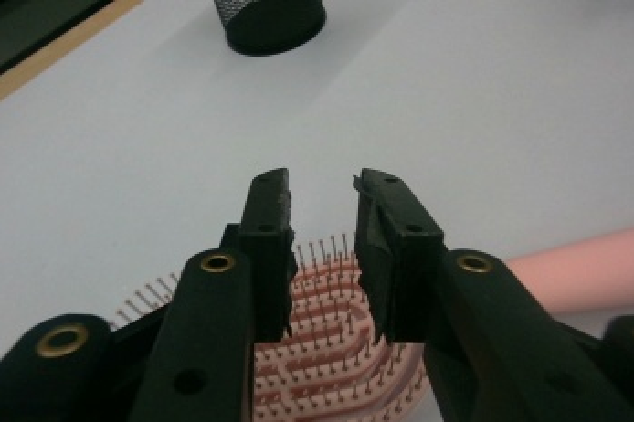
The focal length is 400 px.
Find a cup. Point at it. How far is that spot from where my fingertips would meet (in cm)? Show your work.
Where the fingertips would meet: at (333, 226), depth ≈ 11.2 cm
Cup: at (271, 22), depth ≈ 30.6 cm
Forward = object depth - fingertip depth = 30.6 - 11.2 = 19.4 cm
Right of the fingertips ≈ -3.0 cm
Down from the fingertips ≈ -15.4 cm
Straight-line distance = sqrt(forward^2 + right^2 + down^2) = sqrt(19.4^2 + (-3.0)^2 + (-15.4)^2) = 25.0 cm
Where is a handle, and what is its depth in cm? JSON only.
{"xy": [603, 265], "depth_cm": 14.7}
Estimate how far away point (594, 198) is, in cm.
17.9
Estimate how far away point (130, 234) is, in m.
0.222
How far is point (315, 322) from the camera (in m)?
0.160
